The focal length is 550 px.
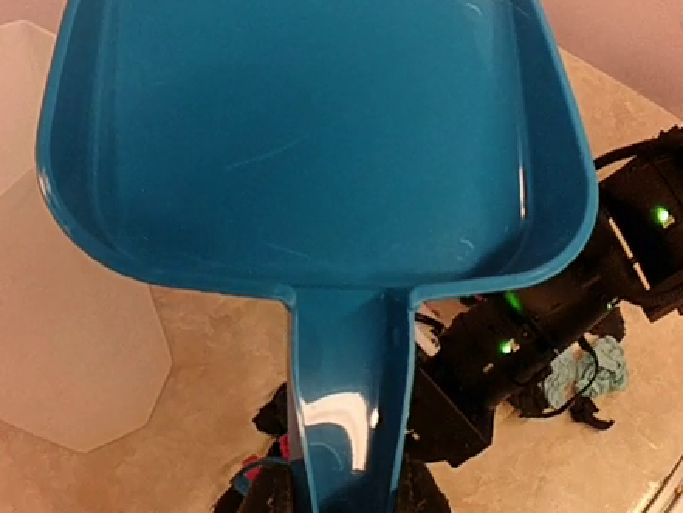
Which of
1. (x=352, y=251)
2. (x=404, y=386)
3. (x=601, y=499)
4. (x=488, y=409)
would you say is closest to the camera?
(x=404, y=386)

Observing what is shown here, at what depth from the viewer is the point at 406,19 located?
134 mm

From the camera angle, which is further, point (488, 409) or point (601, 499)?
point (601, 499)

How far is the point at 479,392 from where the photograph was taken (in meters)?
0.296

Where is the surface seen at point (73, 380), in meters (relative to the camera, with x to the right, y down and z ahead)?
(-0.170, 0.082, 0.317)

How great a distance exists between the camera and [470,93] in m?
0.132

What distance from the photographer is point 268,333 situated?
483 mm

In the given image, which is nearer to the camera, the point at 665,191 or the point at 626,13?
the point at 665,191

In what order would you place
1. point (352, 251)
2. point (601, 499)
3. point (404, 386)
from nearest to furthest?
point (404, 386) → point (352, 251) → point (601, 499)

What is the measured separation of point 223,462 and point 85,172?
14.33 inches

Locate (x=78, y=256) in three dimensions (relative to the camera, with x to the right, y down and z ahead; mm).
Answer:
(-139, 2, 267)

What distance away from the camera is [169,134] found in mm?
113

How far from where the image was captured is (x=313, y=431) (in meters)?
0.087

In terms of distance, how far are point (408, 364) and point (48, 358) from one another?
26.9cm

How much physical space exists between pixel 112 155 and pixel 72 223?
29mm

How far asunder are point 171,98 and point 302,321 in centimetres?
6.2

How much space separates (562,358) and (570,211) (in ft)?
1.236

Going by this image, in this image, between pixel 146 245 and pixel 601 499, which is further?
pixel 601 499

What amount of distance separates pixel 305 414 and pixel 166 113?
0.235 ft

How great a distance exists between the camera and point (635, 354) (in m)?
0.454

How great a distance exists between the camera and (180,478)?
0.406 meters

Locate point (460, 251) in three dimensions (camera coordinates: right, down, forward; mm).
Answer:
(27, -1, 121)

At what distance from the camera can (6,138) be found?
0.354m
